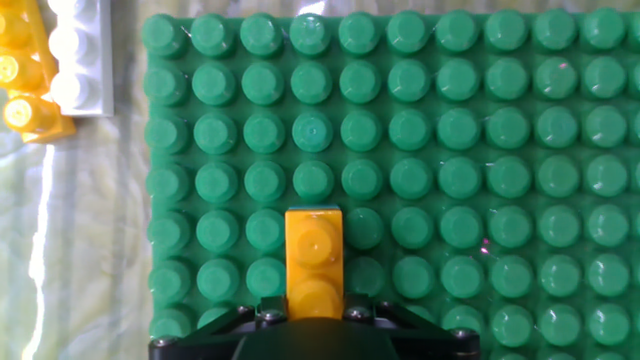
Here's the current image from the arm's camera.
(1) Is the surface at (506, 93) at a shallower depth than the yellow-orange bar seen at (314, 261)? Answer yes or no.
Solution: no
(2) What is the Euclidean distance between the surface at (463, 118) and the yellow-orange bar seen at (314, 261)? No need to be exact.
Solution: It's about 15 centimetres.
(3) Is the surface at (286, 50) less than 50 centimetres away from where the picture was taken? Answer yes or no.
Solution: yes
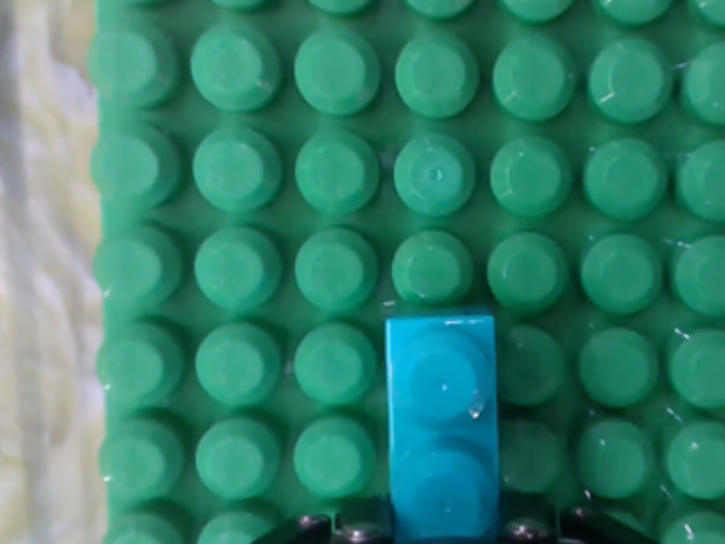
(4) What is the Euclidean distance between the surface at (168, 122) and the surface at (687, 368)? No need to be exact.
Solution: It's about 17 centimetres.
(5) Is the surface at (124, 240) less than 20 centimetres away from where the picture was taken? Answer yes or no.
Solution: no
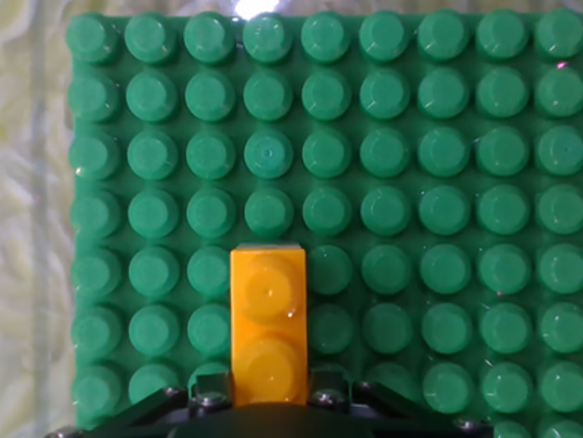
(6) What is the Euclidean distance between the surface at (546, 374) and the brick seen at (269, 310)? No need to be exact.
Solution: It's about 18 centimetres.
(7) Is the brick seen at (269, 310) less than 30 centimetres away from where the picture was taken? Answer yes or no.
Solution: yes
